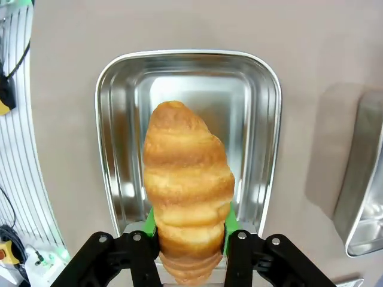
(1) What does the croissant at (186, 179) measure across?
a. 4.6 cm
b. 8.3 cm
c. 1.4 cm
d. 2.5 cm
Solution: a
